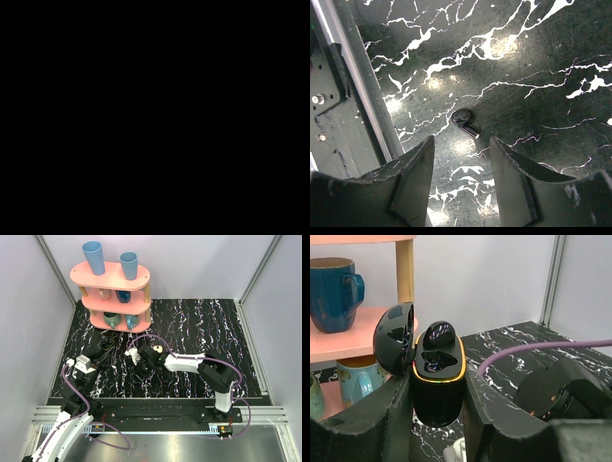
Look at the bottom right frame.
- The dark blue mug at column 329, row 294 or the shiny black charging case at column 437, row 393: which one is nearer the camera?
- The shiny black charging case.
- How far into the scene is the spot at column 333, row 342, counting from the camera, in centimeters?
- 43.0 cm.
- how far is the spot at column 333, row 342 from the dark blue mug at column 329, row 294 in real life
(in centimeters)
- 7.3 cm.
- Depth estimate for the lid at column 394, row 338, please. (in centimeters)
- 10.9 cm.
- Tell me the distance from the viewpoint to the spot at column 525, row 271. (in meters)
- 0.962 m.
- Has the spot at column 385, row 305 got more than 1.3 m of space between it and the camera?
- No.
